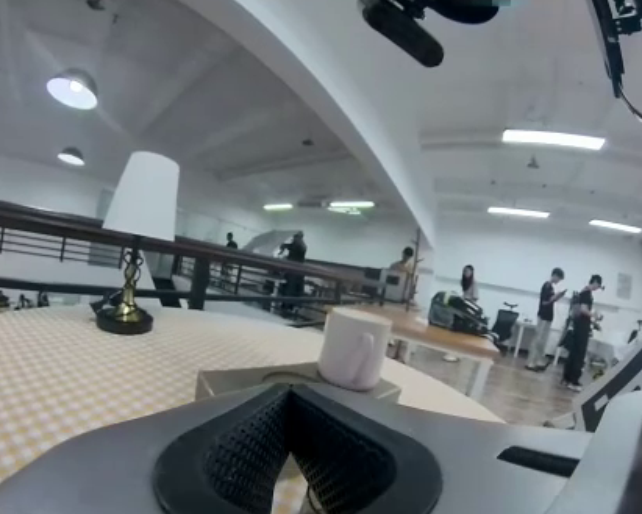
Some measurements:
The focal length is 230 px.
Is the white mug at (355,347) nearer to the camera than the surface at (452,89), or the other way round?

white mug at (355,347)

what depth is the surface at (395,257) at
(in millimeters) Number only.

5778

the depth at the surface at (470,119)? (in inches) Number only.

119.6

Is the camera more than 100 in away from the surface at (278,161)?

yes

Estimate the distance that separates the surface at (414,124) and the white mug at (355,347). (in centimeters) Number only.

413.8

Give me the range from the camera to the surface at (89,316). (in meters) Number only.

0.360

